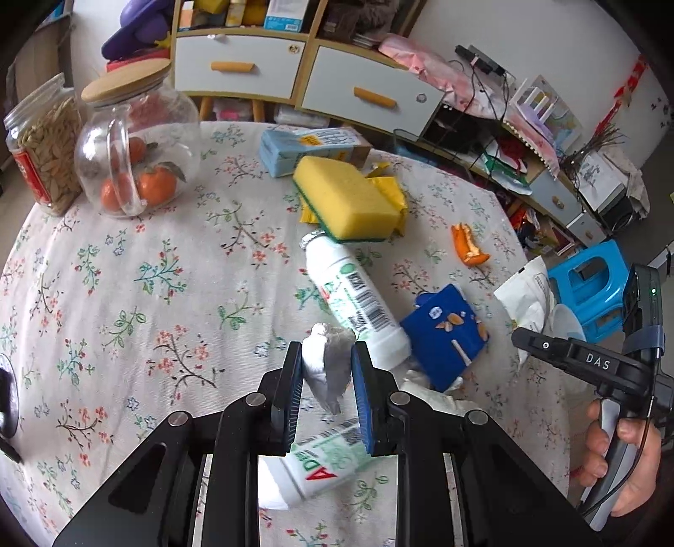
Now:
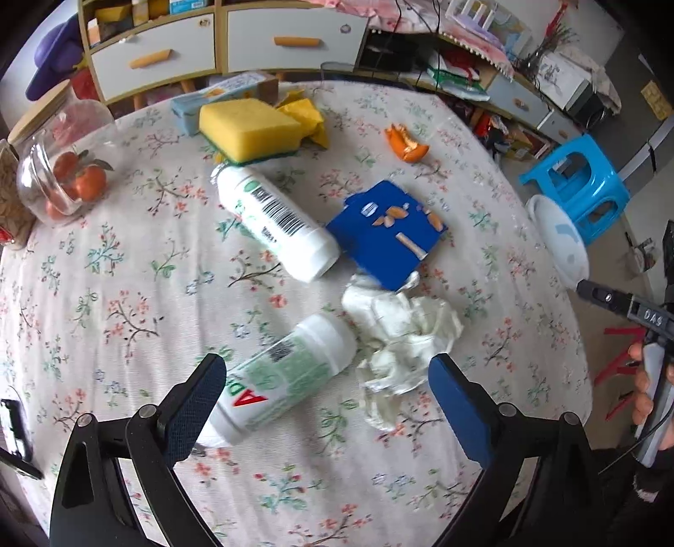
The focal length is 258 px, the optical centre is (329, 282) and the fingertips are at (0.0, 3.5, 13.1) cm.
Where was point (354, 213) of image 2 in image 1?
[423, 314]
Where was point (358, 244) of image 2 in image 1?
[421, 342]
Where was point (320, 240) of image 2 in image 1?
[401, 342]
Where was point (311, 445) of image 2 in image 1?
[344, 510]
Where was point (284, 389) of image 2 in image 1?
[351, 470]
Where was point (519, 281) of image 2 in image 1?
[531, 387]
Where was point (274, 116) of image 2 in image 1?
[375, 196]
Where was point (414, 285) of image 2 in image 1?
[456, 388]
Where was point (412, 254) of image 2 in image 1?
[461, 360]
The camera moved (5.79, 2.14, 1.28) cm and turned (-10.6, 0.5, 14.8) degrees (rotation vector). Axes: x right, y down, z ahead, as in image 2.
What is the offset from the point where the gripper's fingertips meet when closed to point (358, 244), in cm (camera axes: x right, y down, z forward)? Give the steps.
Match in image 1: (421, 342)
Lens distortion: too large to triangulate
Estimated depth ≈ 18.5 cm
Right of the camera = (x - centre x) × depth / focal length = (358 - 329) × 18.5 / 258 = 2.1 cm
Down from the camera = (y - centre y) × depth / focal length = (244 - 282) × 18.5 / 258 = -2.7 cm
From the fingertips = (right, down, depth) - fingertips = (2.1, -2.7, 18.5) - (0.0, 3.5, 13.1) = (2.1, -6.2, 5.4) cm
If I closed now, would that point be between the fingertips? no
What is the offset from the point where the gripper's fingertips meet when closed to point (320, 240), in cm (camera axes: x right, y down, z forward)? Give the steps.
Match in image 1: (401, 342)
Lens distortion: small
With the camera's turn undone = (401, 342) rotated by (10.6, -0.5, -14.8) degrees = (404, 274)
Parallax in x = 404 - 320 = 84 px
Pixels from centre = 404 - 329 = 75 px
Depth = (focal length × move right - pixels from centre × move ahead) / parallax = (258 × 5.79 - 75 × 1.28) / 84 = (1493.82 - 96) / 84 = 1397.82 / 84 = 16.6 cm
Right of the camera = (x - centre x) × depth / focal length = (320 - 329) × 16.6 / 258 = -0.6 cm
Down from the camera = (y - centre y) × depth / focal length = (240 - 282) × 16.6 / 258 = -2.7 cm
From the fingertips = (right, down, depth) - fingertips = (-0.6, -2.7, 16.6) - (0.0, 3.5, 13.1) = (-0.6, -6.2, 3.5) cm
If I closed now, would that point be between the fingertips? no
